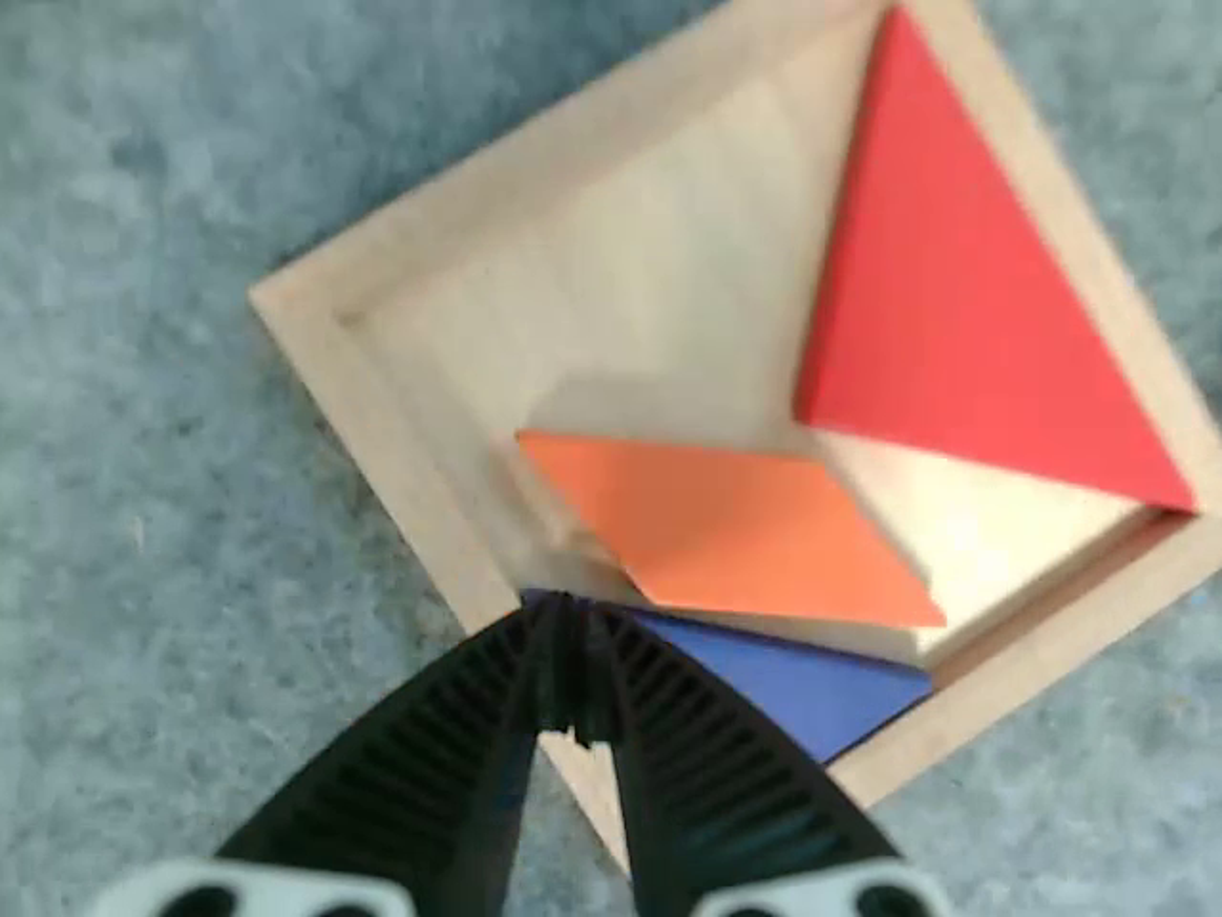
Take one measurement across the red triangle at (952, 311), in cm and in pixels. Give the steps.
Real size ≈ 4.7 cm
Opposite edges: (795, 406), (1050, 254)
Apparent size = √((1050 - 795)² + (406 - 254)²) = 297 px
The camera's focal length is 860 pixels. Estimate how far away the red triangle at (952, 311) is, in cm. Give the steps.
Distance from the camera = focal length × real size / apparent size = 860 × 4.7 / 297 = 13.6 cm
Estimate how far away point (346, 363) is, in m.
0.129
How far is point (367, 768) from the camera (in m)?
0.088
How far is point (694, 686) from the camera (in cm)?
10.3
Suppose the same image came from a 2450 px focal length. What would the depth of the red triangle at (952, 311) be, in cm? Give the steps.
Distance from the camera = focal length × real size / apparent size = 2450 × 4.7 / 297 = 38.8 cm
